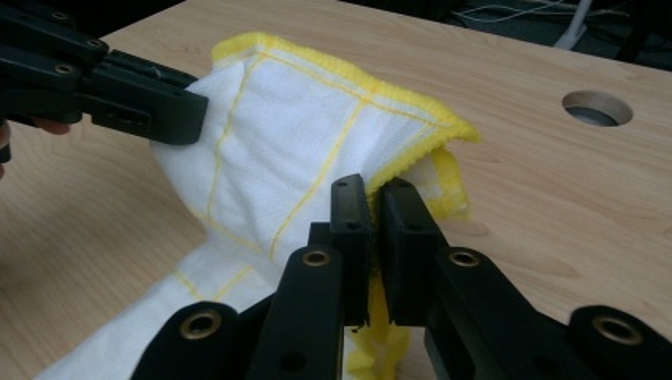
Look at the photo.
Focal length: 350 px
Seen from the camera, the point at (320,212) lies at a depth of 3.8 inches.
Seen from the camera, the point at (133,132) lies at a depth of 5.3 inches.
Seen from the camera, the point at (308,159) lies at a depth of 4.1 inches.
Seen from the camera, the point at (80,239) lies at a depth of 9.1 inches.
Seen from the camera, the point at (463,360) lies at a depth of 2.5 inches.
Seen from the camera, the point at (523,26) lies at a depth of 65.7 inches.
